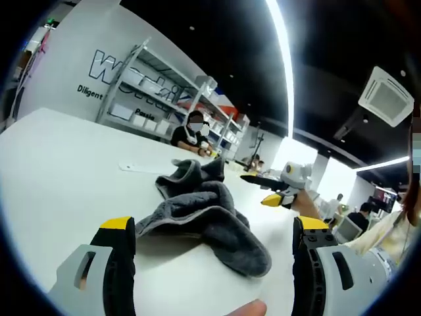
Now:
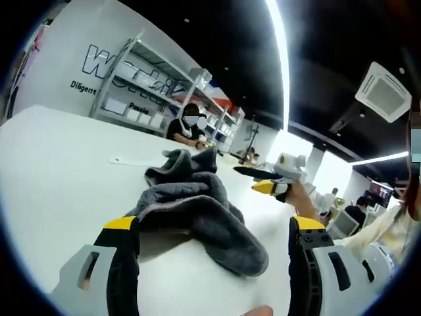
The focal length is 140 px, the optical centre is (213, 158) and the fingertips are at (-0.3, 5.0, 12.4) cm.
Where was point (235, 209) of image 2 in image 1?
[242, 216]
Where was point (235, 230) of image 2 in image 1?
[242, 235]
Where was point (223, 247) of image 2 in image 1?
[231, 250]
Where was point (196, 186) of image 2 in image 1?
[206, 196]
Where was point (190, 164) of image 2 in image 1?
[200, 173]
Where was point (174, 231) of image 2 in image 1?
[185, 235]
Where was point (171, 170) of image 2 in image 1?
[182, 179]
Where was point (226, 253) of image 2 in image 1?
[233, 255]
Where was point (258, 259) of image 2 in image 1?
[263, 261]
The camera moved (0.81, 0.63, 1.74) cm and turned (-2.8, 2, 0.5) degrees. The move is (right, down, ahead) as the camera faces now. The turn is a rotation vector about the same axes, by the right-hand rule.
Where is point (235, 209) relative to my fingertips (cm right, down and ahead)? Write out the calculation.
Match in image 1: (242, 216)
Lens distortion: small
Without the rotation = (242, 216) rotated by (2.8, -2, -0.5) degrees = (237, 208)
Disparity in x = 237 - 235 = 2 px, too small to triangulate
Depth: about 28.8 cm
Right of the camera: about 5.0 cm
Down from the camera: about 11.2 cm
From the fingertips = (right, down, depth) - fingertips = (5.0, 11.2, 28.8) - (-0.3, 5.0, 12.4) = (5.3, 6.2, 16.4) cm
Would closing now pinch that exact spot? no
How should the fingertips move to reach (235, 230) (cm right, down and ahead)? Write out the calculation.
Match in image 1: (242, 235)
Lens distortion: too large to triangulate
Depth: about 18.3 cm
Right of the camera: about 3.3 cm
Down from the camera: about 10.6 cm
From the fingertips = (right, down, depth) - fingertips = (3.3, 10.6, 18.3) - (-0.3, 5.0, 12.4) = (3.6, 5.6, 5.9) cm
Would closing now pinch that exact spot? no
